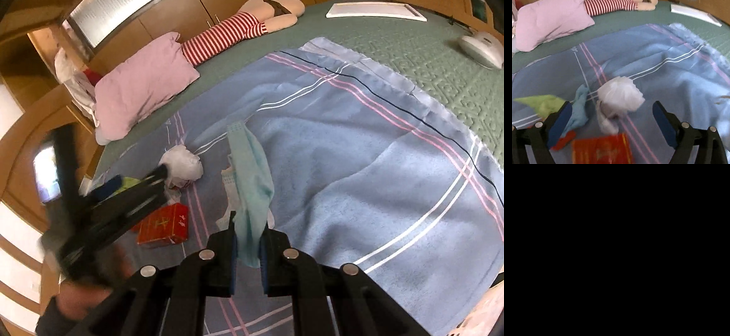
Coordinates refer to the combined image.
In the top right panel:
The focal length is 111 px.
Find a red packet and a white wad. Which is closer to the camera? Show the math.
Red packet: pixel (601, 152), depth ≈ 13.1 cm
White wad: pixel (621, 99), depth ≈ 15.9 cm
Depths: 13.1 < 15.9
Closer: red packet
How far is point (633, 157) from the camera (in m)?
0.135
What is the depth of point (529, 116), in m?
0.200
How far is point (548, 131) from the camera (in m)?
0.062
